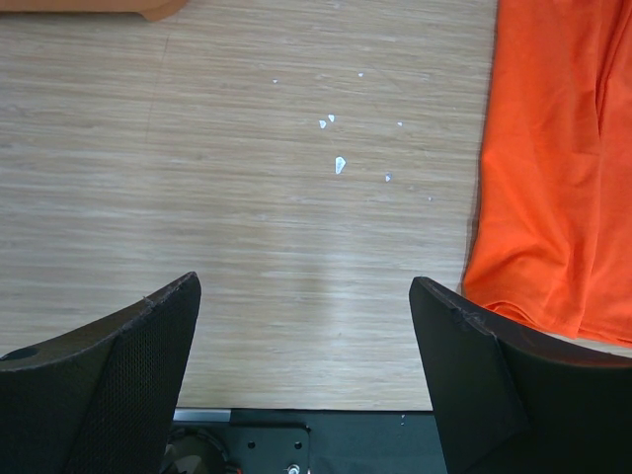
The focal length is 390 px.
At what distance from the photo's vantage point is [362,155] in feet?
1.187

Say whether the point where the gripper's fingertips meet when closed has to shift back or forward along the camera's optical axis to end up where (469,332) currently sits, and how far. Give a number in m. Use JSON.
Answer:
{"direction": "back", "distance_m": 0.052}

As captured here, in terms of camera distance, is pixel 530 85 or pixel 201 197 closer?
pixel 201 197

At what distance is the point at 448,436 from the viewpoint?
0.367 ft

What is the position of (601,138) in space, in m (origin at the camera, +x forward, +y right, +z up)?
(0.376, 0.280, 0.099)

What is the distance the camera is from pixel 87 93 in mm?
344

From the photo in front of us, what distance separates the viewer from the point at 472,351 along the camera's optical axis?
0.314 feet

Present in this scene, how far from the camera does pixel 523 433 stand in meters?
0.074

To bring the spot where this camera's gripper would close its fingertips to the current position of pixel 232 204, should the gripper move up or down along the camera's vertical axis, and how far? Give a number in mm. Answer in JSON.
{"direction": "up", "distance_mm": 49}

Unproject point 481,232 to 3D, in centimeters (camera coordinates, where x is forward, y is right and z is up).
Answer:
(35.9, 15.3, 0.6)

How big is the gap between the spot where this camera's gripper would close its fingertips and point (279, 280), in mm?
203

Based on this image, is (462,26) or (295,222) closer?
(295,222)

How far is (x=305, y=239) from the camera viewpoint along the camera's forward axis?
35.3 centimetres

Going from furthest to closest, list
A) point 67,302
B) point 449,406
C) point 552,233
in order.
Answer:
1. point 552,233
2. point 67,302
3. point 449,406

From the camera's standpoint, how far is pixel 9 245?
0.331 meters

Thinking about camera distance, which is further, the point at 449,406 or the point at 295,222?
the point at 295,222

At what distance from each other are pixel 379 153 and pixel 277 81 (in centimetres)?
11.6

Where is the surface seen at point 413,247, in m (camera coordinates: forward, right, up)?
(0.361, 0.090, -0.008)

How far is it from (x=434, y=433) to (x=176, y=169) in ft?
1.095

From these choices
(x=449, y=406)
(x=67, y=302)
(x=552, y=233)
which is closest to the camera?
(x=449, y=406)

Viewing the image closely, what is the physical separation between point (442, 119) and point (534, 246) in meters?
0.147

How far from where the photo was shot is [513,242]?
14.12 inches

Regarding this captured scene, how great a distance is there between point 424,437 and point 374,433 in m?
0.046

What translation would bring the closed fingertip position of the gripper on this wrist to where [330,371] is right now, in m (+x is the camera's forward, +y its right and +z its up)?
(0.199, 0.015, -0.101)

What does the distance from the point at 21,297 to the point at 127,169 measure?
14.2 centimetres

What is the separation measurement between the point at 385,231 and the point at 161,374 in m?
0.275

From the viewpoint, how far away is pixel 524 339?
0.281ft
